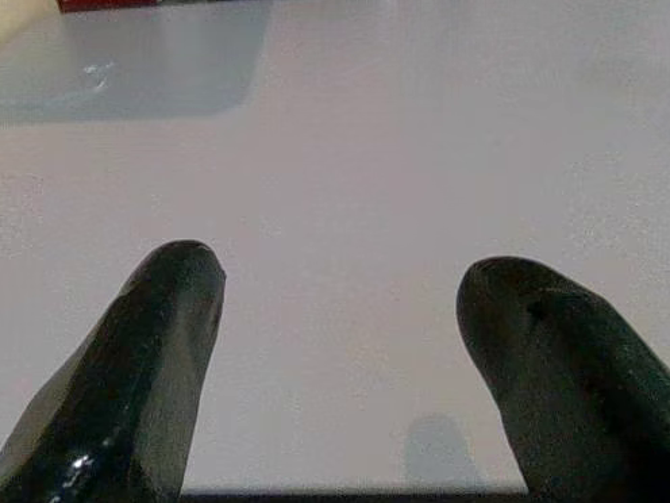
- Which object, the surface at column 605, row 188 or the surface at column 265, row 107, has more distance to the camera? Answer in a sentence.
- It's the surface at column 265, row 107.
- Which object, the surface at column 465, row 292 or the surface at column 624, row 185, has more distance to the camera? Answer in a sentence.
- It's the surface at column 624, row 185.
- Which object, the surface at column 185, row 330 or the surface at column 284, row 418, has more distance to the camera? Answer in a sentence.
- It's the surface at column 284, row 418.
- From where this photo was taken, how far away is the surface at column 640, row 345? Tell me briefly.
- 7.2 cm or so.
